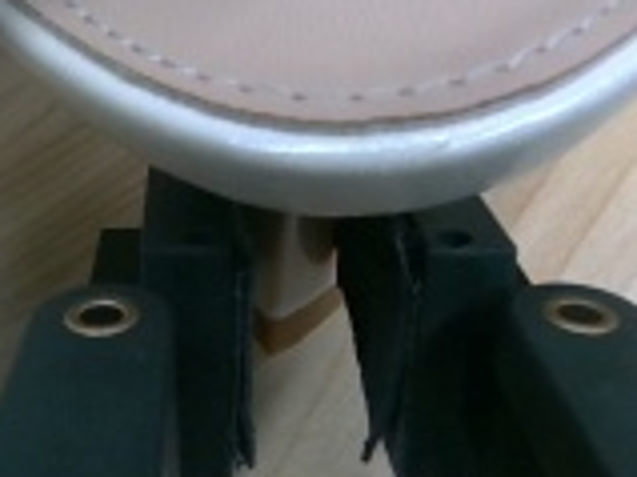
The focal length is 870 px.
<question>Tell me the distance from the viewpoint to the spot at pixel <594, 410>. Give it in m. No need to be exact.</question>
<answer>0.07</answer>
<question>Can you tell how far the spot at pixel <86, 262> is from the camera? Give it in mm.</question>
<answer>125</answer>
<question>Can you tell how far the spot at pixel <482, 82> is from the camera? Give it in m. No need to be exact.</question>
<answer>0.07</answer>
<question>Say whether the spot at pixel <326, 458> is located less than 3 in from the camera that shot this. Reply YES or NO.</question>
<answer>NO</answer>
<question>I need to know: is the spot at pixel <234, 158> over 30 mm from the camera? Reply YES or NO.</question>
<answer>YES</answer>
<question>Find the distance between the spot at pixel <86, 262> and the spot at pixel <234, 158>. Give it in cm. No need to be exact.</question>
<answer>6</answer>
